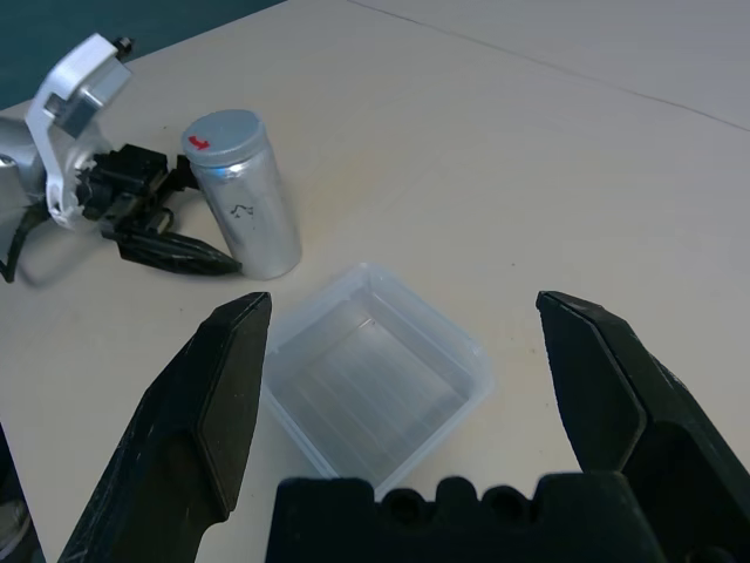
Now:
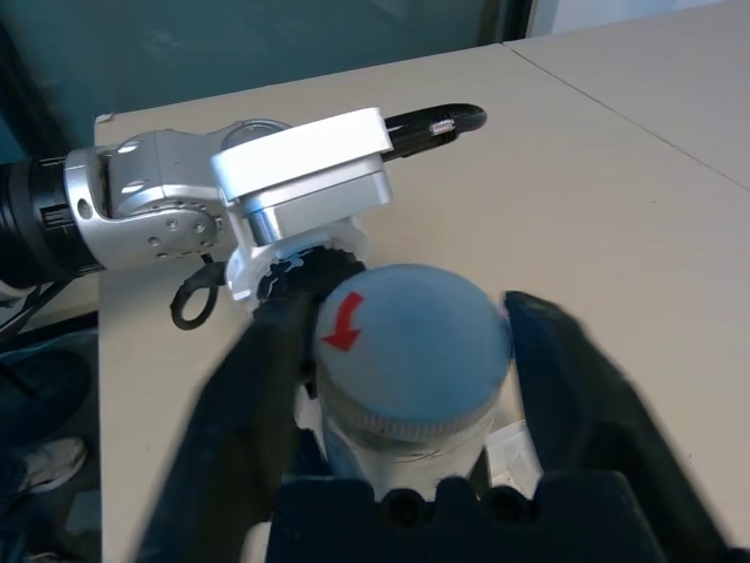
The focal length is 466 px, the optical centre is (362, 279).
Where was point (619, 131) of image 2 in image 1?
[434, 34]
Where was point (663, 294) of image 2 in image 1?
[487, 147]
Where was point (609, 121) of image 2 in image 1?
[425, 27]
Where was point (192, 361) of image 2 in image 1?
[76, 314]
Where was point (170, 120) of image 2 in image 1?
out of view
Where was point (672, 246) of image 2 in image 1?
[489, 110]
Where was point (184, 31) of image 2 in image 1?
out of view
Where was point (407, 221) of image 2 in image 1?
hidden
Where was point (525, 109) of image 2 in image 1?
[350, 35]
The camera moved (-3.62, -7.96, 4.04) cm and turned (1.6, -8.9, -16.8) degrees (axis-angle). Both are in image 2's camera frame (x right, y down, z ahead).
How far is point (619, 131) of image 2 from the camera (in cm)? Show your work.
In image 1: (434, 34)
Lens distortion: small
Corrected for the turn = (434, 34) rotated by (-1.6, 8.9, 16.8) degrees = (578, 82)
Disparity in y = 82 - 131 = -49 px
Pixels from centre = 82 - 279 = -197 px
Depth = (focal length · move down - pixels from centre · move ahead) / disparity = (466 · (-7.96) - (-197) · 4.04) / (-49) = (-3709.36 - (-795.88)) / (-49) = -2913.48 / (-49) = 59.5 cm
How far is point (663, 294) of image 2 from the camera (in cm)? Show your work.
In image 1: (487, 147)
Lens distortion: small
Corrected for the turn = (487, 147) rotated by (-1.6, 8.9, 16.8) degrees = (600, 208)
Disparity in y = 208 - 294 = -86 px
Pixels from centre = 208 - 279 = -71 px
Depth = (focal length · move down - pixels from centre · move ahead) / disparity = (466 · (-7.96) - (-71) · 4.04) / (-86) = (-3709.36 - (-286.84)) / (-86) = -3422.52 / (-86) = 39.8 cm
